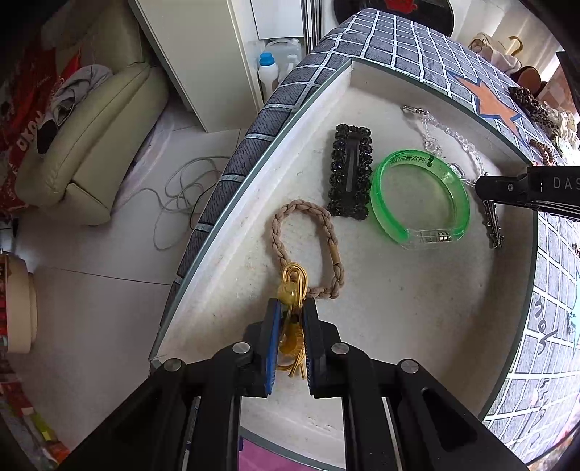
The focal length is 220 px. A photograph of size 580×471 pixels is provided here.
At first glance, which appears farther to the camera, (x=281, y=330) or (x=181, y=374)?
(x=281, y=330)

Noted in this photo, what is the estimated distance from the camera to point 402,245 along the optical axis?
13.4cm

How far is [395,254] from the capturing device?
134 mm

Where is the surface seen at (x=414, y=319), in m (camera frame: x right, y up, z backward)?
(0.079, -0.046, -0.123)

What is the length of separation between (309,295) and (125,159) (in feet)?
3.10

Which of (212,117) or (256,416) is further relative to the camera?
(212,117)

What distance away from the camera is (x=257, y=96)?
27.81 inches

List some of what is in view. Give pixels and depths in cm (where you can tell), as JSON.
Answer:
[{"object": "green bangle", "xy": [419, 195]}, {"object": "braided tan band", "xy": [309, 246]}, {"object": "black beaded barrette", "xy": [349, 172], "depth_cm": 14.3}, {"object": "gold cord ornament", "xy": [291, 286]}, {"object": "tray", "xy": [417, 325], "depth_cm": 12.2}]

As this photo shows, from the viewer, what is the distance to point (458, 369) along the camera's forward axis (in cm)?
11.1

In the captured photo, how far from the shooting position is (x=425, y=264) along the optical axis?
0.13 m

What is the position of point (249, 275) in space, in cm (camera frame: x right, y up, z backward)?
(-2.7, -1.8, -13.9)

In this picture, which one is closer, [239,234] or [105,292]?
[239,234]

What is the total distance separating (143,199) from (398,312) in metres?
1.03

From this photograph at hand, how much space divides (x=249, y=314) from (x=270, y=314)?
0.04 metres

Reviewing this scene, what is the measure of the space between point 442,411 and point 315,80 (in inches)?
10.43

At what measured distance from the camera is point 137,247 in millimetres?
762

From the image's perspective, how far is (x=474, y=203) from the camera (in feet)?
0.45

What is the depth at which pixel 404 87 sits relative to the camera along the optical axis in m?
0.15
